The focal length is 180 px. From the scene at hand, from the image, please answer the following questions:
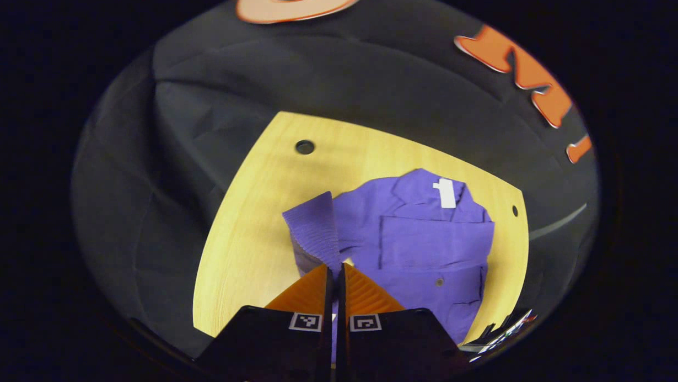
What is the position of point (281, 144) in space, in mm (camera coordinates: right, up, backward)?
(-165, 153, -476)

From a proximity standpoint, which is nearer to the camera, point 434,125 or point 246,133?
point 434,125

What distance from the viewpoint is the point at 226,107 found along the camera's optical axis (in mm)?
470

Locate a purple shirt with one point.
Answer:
(422, 242)

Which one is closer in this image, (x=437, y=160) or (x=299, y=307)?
(x=299, y=307)

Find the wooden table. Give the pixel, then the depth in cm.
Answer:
[257,215], 36.9 cm

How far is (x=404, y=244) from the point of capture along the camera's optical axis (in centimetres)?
37.2

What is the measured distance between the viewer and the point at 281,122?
519 mm

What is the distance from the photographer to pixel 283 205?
0.39m

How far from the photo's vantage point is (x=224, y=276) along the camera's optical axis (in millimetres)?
284

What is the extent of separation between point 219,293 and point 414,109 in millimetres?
705

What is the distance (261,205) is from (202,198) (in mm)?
555

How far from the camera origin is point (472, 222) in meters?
0.42

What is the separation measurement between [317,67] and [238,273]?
563 mm

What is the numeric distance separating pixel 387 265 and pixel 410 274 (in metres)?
0.07

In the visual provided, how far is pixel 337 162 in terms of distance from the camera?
469 millimetres

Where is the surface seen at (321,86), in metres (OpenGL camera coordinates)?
(-0.043, 0.314, -0.391)

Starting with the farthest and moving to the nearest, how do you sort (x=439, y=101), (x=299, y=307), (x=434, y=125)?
(x=434, y=125) > (x=439, y=101) > (x=299, y=307)

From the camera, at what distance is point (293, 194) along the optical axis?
0.41m
